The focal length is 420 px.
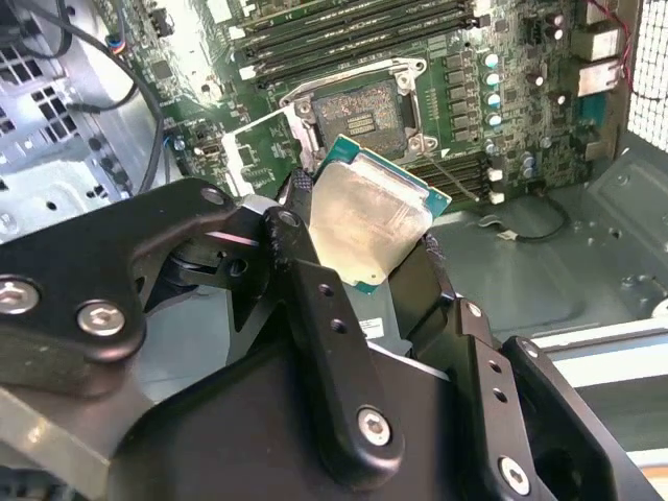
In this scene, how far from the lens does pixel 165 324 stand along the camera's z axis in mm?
326

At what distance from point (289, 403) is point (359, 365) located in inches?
0.53

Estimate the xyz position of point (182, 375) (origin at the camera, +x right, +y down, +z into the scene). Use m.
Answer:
(-0.098, 0.083, 0.269)

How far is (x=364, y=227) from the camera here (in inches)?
5.67

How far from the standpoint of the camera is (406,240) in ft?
0.481

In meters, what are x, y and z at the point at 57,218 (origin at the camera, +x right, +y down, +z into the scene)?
(-0.168, -0.018, 0.252)

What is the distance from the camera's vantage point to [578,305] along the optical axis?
0.233 m

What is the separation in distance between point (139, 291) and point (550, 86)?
11.67 inches

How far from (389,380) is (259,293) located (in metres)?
0.043

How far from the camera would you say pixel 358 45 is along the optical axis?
0.267 meters

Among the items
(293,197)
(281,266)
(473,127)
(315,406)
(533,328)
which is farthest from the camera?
(473,127)

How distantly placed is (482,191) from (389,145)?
82 mm

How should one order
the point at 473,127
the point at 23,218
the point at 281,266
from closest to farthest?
the point at 281,266
the point at 23,218
the point at 473,127

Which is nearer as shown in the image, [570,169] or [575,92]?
[575,92]

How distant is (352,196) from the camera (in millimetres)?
138

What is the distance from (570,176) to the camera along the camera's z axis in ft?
1.043

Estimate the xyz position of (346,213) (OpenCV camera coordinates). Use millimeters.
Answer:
(5, -12, 141)

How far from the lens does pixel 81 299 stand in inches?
2.41

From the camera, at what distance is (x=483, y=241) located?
0.305m

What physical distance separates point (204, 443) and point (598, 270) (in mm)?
265

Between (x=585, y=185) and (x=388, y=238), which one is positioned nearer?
(x=388, y=238)

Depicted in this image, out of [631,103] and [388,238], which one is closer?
[388,238]

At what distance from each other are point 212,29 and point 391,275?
0.690 feet
